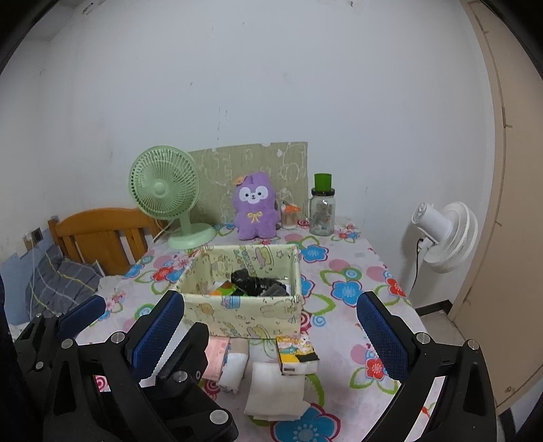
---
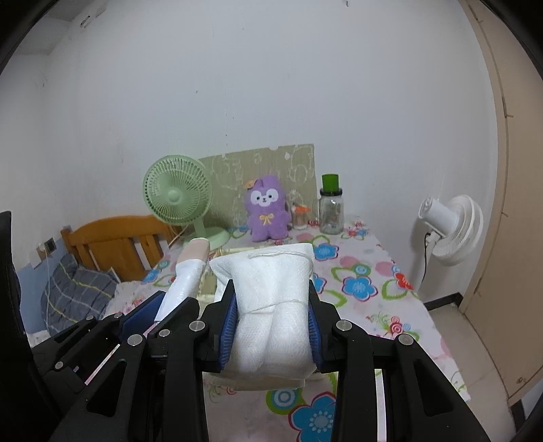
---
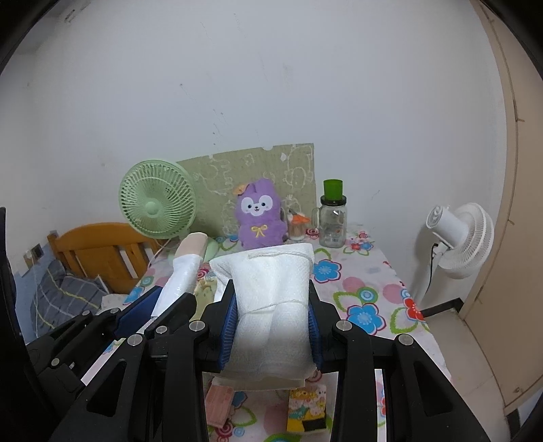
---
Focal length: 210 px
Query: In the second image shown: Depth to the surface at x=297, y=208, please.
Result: Approx. 69.6 centimeters.
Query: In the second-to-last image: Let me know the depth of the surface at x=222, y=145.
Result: Approx. 69.7 centimeters.
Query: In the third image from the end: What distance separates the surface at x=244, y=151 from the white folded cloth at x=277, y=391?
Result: Approx. 68.2 centimeters.
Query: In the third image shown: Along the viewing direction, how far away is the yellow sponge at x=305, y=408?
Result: Approx. 20.3 centimeters.
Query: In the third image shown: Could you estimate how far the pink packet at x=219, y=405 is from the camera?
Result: Approx. 22.6 centimeters.
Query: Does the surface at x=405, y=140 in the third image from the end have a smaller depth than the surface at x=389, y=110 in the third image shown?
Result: Nope.
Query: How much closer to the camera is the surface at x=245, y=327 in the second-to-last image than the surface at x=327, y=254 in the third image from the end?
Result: 45.5 centimeters.
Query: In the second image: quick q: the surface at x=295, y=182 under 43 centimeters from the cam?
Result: Nope.
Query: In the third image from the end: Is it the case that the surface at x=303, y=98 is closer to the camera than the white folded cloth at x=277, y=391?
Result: Nope.
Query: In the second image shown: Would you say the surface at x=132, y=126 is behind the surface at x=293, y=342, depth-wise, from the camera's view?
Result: Yep.
